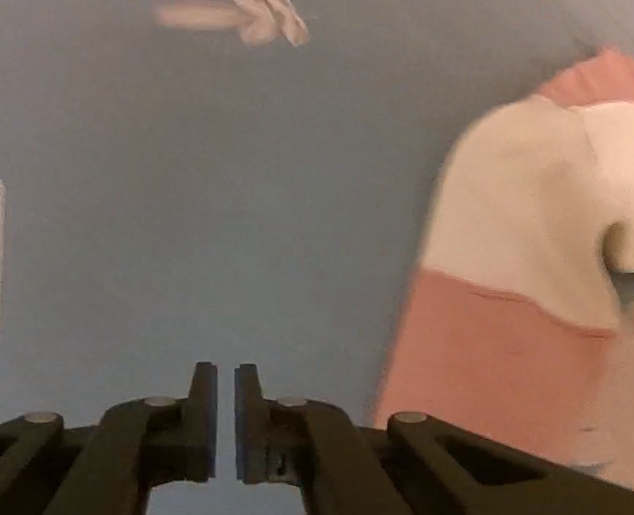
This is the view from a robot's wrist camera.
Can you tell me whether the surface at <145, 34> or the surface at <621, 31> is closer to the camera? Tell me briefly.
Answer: The surface at <145, 34>, I think.
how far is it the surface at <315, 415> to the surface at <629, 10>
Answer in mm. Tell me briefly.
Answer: The distance is about 679 mm.
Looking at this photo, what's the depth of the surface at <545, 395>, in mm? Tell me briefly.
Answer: Maybe 260 mm.
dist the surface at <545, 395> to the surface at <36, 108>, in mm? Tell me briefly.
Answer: They're about 351 mm apart.
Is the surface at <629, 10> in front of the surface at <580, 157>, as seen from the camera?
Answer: no
